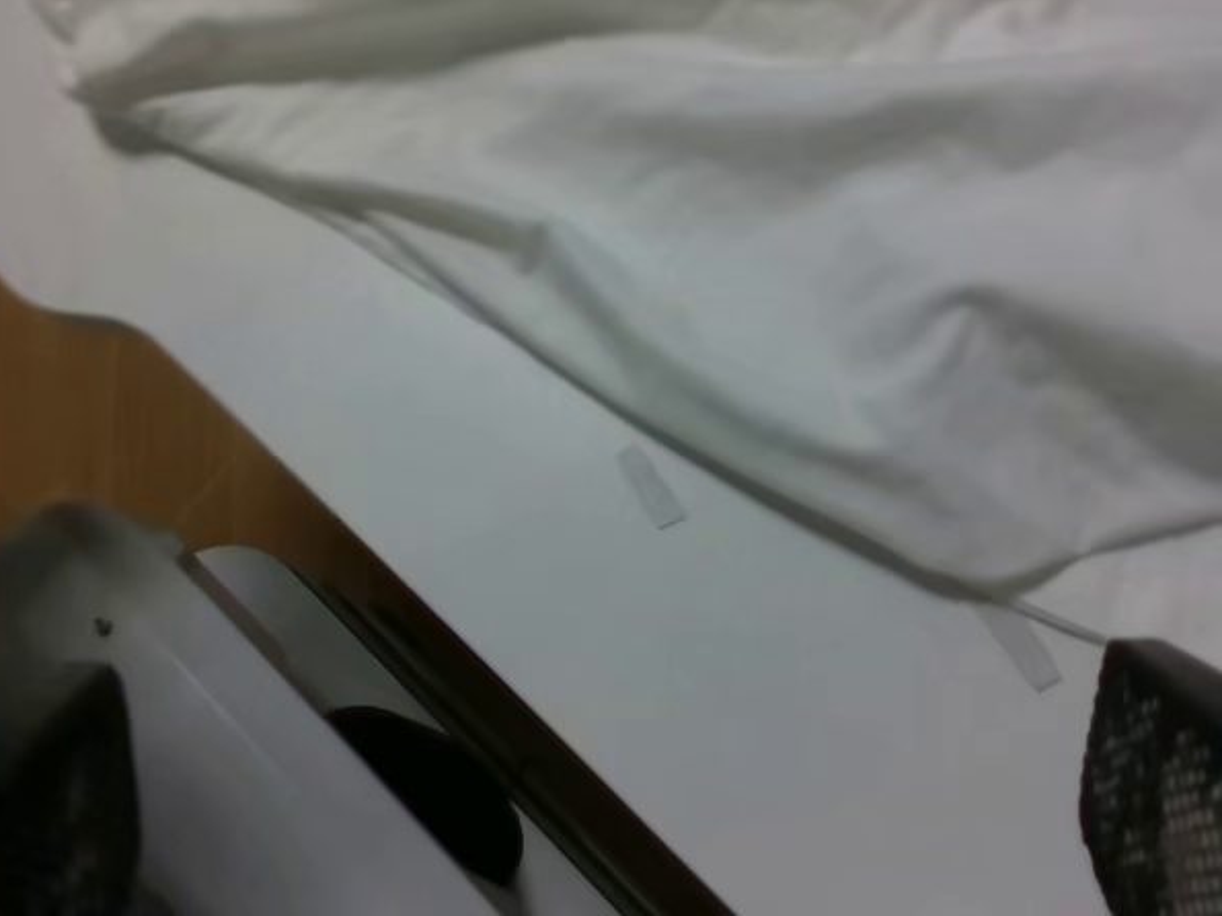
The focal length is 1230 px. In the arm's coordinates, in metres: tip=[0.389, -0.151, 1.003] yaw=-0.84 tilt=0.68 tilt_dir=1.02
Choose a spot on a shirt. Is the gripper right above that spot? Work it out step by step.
Shirt: at (771, 198)
Spot straight below the gripper: (782, 755)
Gap right in the picture ≈ 0.007 m
Gap up in the picture ≈ 0.180 m
Picture right, in the arm's axes = (cos(yaw), sin(yaw)) = (cos(-0.84), sin(-0.84)) = (0.667, -0.745)
Picture up, in the arm's axes = (-sin(yaw), cos(yaw)) = (0.745, 0.667)
Move = gap right * picture right + gap up * picture up = 0.007 * (0.667, -0.745) + 0.180 * (0.745, 0.667) = (0.139, 0.115) m
Goal = tip + move = (0.389, -0.151) + (0.139, 0.115) = (0.528, -0.036) m
Distance to move = sqrt(0.139^2 + 0.115^2) = 0.180 m
Lined up (within 0.02 m)? 0.180 >= 0.02, so no
